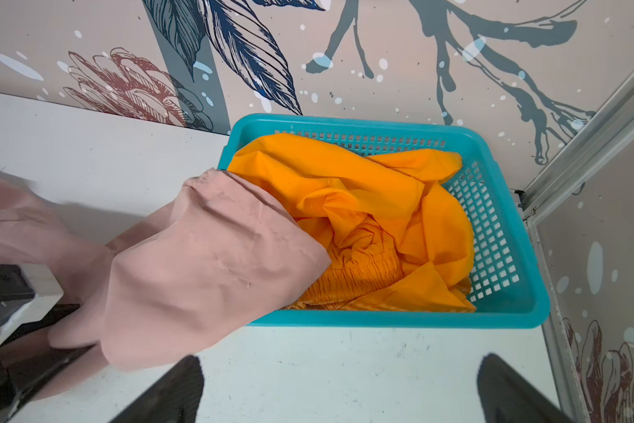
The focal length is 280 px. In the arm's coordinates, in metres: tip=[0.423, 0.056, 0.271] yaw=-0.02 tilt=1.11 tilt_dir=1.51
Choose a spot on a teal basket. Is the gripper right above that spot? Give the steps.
Teal basket: pixel (500, 230)
Spot straight below the gripper: (319, 411)
Error right in the picture ~ 0.212 m
Error up in the picture ~ 0.164 m
Picture right, in the arm's axes = (cos(yaw), sin(yaw)) = (cos(-0.02), sin(-0.02)) = (1.000, -0.020)
Picture up, in the arm's axes = (-sin(yaw), cos(yaw)) = (0.020, 1.000)
Move = error right * picture right + error up * picture up = 0.212 * (1.000, -0.020) + 0.164 * (0.020, 1.000) = (0.215, 0.160) m
Goal = tip + move = (0.423, 0.056) + (0.215, 0.160) = (0.638, 0.216) m
Length of the move = sqrt(0.215**2 + 0.160**2) = 0.268 m
Lined up (within 0.02 m)? 0.268 >= 0.02, so no
